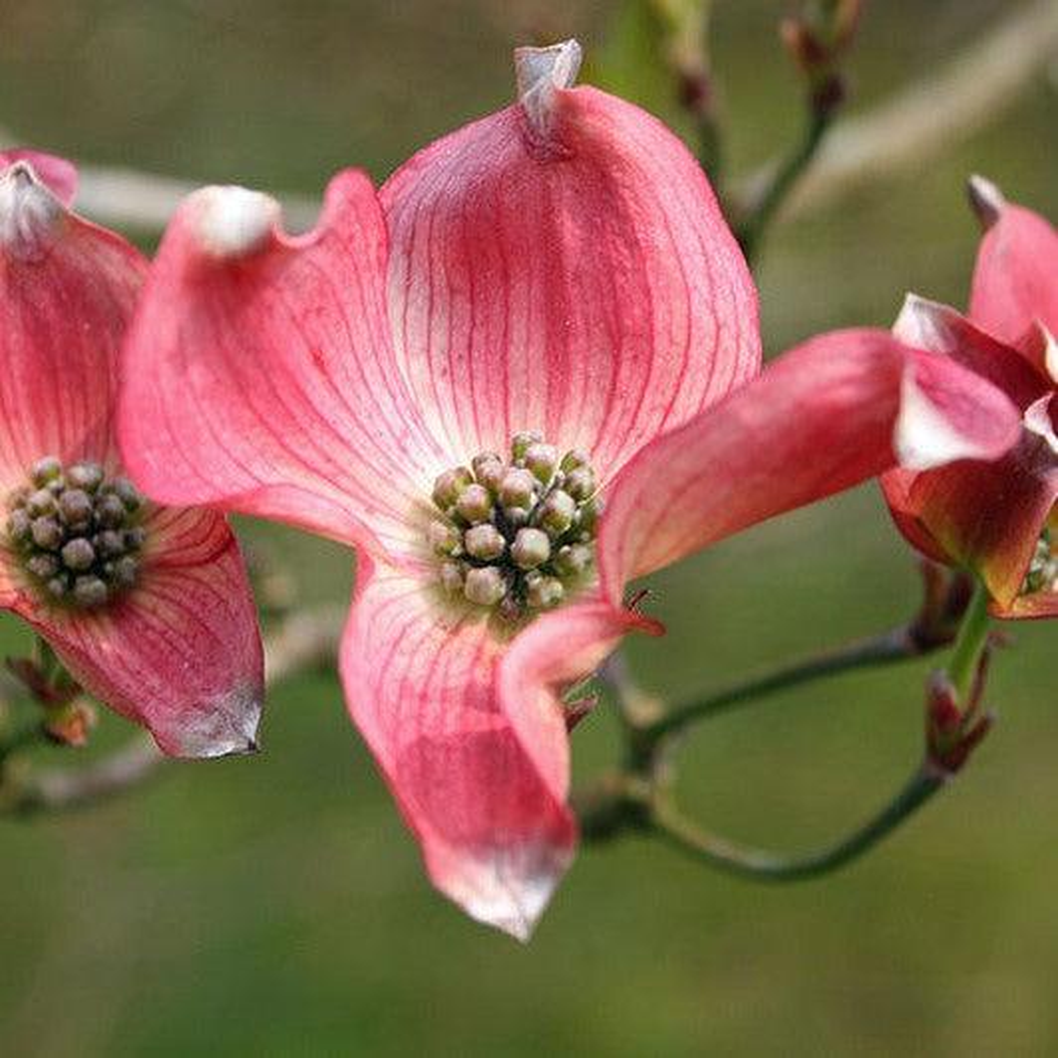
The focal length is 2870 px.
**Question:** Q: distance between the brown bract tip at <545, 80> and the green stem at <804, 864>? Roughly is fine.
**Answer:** 3 inches

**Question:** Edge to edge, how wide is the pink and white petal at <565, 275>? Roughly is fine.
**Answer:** 1 inch

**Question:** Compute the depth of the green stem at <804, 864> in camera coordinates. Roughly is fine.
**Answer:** 10 inches

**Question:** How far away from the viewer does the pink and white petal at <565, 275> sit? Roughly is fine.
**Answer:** 9 inches

